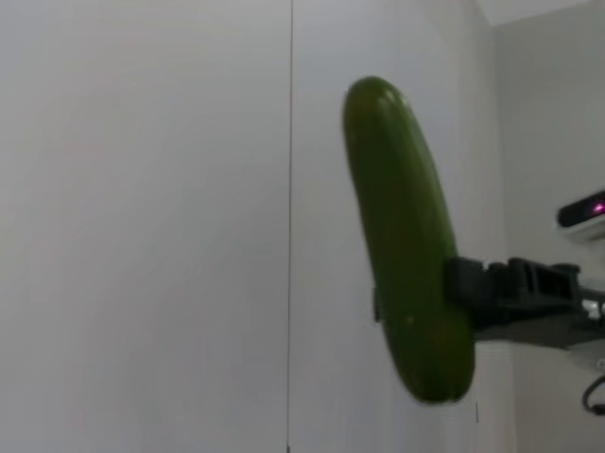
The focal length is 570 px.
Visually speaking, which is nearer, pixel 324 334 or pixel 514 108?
pixel 324 334

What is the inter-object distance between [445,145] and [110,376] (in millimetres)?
968

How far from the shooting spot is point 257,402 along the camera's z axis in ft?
1.973

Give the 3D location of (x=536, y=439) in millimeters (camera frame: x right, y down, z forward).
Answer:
(624, 547, 1510)

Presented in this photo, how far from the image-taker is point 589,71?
1.617 m

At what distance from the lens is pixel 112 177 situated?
0.469 m

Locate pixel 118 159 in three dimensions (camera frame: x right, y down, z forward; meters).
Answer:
(-0.146, -0.058, 0.476)

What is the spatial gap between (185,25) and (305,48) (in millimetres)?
236

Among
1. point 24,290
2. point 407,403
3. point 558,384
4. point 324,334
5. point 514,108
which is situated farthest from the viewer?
point 514,108

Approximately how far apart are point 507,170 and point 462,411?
0.803 meters

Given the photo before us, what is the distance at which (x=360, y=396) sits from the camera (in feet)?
2.612

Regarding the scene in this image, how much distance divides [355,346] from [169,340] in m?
0.358

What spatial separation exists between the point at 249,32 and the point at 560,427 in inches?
52.15

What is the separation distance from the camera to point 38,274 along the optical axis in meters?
0.405

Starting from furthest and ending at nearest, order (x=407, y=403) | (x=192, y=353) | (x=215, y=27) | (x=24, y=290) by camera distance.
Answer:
(x=407, y=403) → (x=215, y=27) → (x=192, y=353) → (x=24, y=290)

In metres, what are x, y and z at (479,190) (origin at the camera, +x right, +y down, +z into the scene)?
(0.460, -0.099, 1.451)

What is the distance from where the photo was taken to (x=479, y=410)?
1.261 meters

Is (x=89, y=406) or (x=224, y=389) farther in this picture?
(x=224, y=389)

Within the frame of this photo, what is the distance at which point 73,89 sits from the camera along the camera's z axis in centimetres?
44.6

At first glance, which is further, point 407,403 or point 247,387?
point 407,403

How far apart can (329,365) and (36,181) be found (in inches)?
17.56

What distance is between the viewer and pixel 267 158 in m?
0.661

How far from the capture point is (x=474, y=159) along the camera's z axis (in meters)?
1.437
